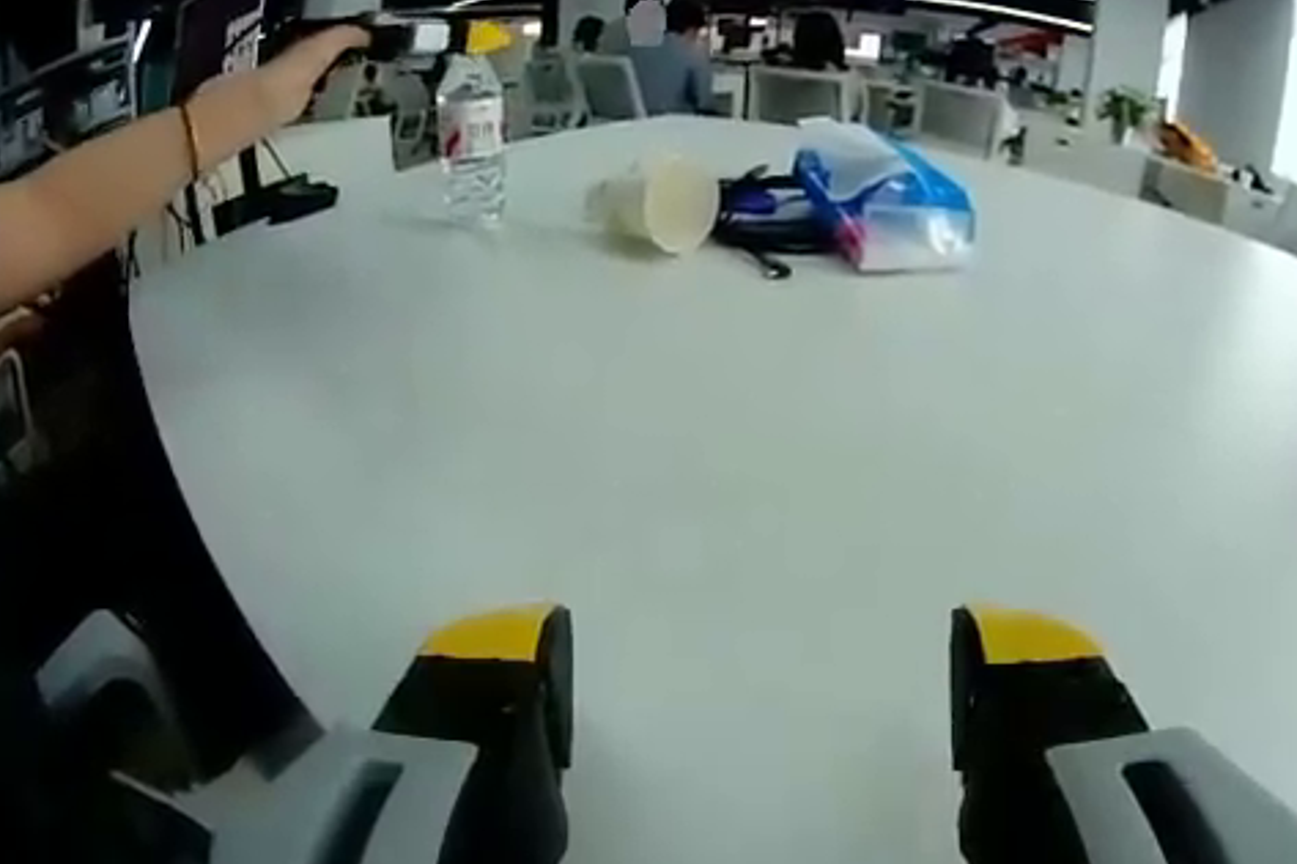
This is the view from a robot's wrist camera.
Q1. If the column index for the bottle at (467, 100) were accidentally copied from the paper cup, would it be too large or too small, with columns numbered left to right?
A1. Too large.

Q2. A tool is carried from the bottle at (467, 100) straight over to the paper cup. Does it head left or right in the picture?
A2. Right.

